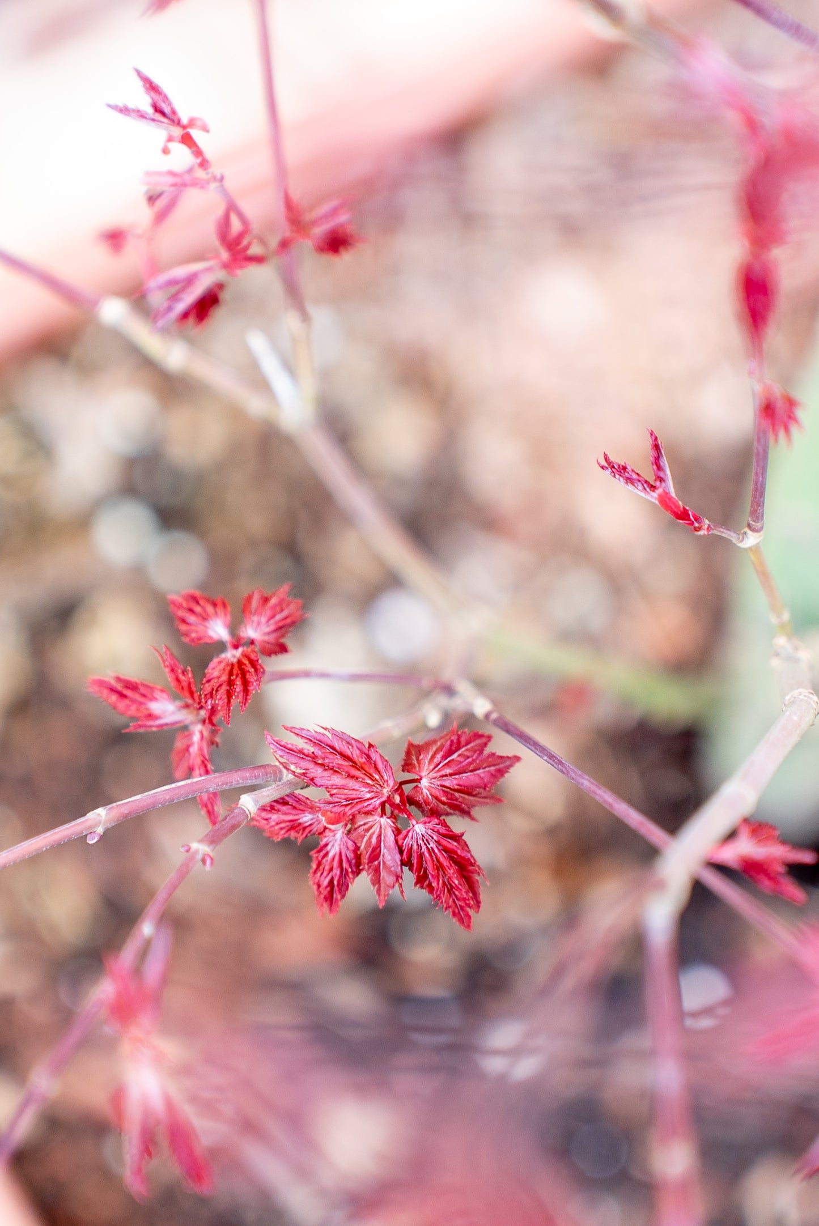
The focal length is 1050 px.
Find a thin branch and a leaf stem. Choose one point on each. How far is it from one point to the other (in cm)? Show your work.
Thin branch: at (644, 829), depth ≈ 12.9 cm
Leaf stem: at (758, 471), depth ≈ 12.2 cm
Offset across the image ≈ 4.5 cm
Depth offset = 12.9 − 12.2 = 0.7 cm
Straight-line distance = √(offset across the image² + depth offset²) = √(4.5² + 0.7²) = 4.6 cm
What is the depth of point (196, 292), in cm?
13.9
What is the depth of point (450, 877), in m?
0.118
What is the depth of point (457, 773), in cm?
12.3
